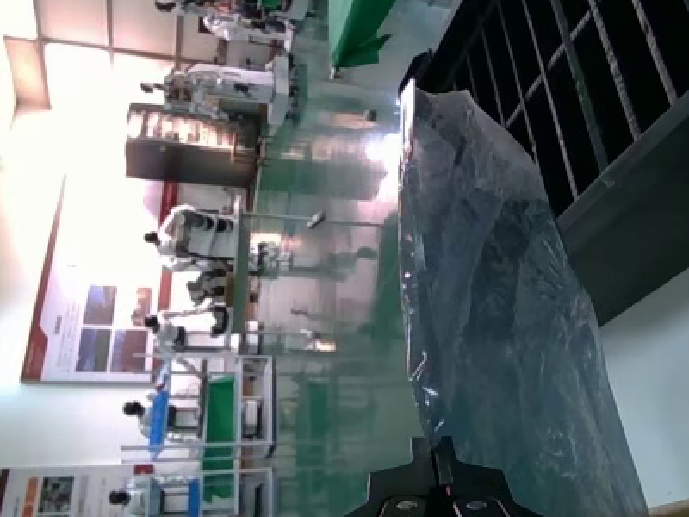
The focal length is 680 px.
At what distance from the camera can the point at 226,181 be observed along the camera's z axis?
7.54 metres

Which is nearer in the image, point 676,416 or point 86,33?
point 676,416

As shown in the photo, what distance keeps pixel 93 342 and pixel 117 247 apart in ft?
3.50

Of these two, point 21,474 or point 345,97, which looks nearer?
point 345,97

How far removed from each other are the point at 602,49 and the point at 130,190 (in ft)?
26.03

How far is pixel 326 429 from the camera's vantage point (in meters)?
4.92

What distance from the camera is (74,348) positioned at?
7.21 metres

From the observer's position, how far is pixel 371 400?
399.8 centimetres

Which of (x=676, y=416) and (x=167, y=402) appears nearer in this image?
(x=676, y=416)

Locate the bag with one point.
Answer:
(507, 286)

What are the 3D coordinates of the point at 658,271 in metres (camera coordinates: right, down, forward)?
(0.264, 0.011, 0.548)

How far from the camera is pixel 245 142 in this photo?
7217mm

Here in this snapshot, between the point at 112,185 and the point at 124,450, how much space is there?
299.1 centimetres

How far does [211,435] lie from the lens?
6.41 meters

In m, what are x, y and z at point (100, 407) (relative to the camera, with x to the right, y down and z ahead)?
(-2.415, 1.477, 7.093)

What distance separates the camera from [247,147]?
23.696 feet

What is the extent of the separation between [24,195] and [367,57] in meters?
6.91

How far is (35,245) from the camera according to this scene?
761.6cm
